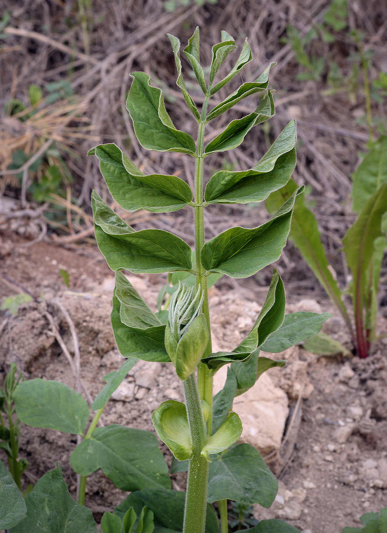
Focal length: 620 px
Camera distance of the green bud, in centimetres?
24.2

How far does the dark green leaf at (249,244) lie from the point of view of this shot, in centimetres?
26.2

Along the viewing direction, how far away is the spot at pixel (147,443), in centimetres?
31.3

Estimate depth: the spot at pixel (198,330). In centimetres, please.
23.6

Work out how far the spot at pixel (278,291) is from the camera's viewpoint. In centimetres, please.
25.7

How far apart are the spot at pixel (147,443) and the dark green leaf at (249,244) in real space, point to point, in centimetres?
12.1

